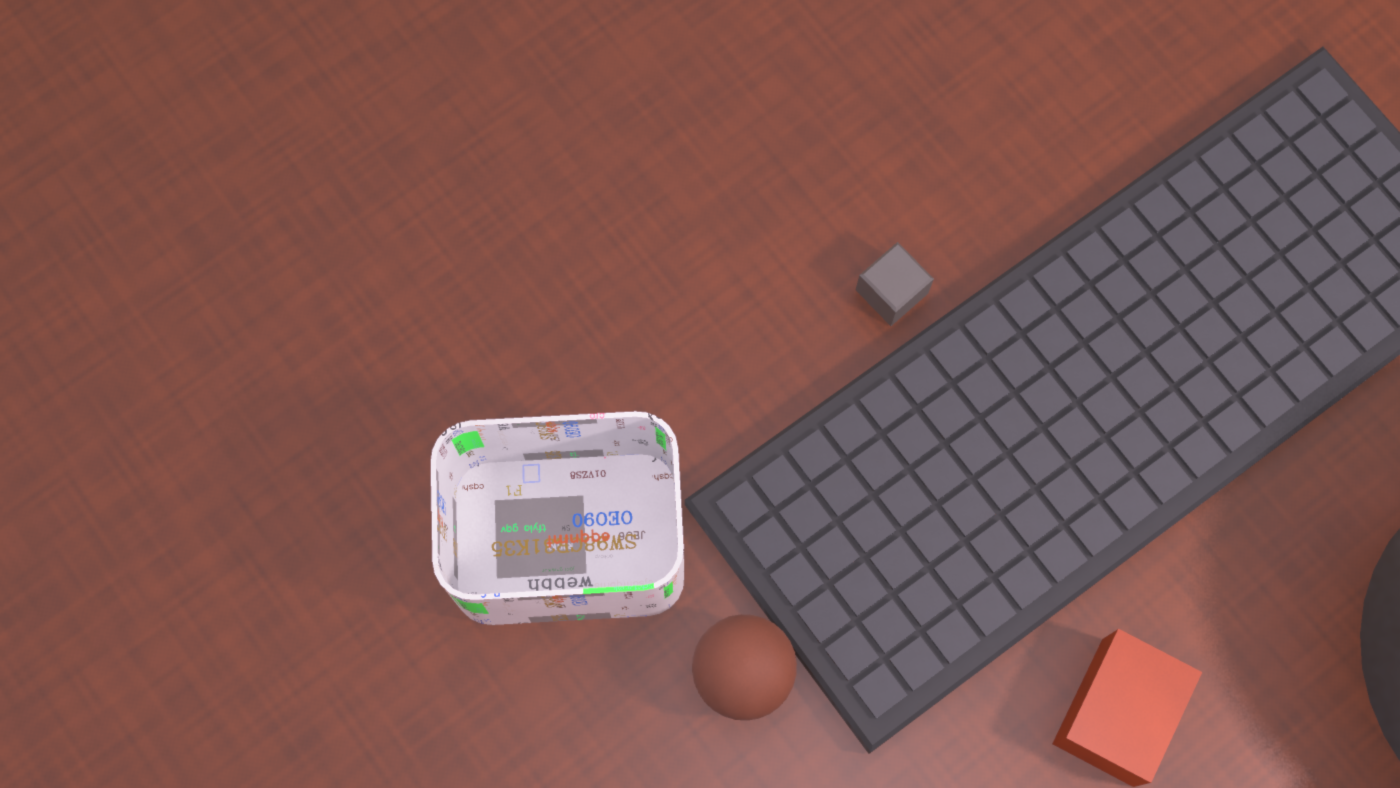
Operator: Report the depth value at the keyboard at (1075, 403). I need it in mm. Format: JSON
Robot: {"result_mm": 786}
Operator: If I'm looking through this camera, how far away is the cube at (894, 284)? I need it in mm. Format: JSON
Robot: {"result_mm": 791}
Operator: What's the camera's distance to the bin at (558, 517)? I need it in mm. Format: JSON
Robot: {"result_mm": 783}
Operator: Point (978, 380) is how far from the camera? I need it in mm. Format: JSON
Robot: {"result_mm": 786}
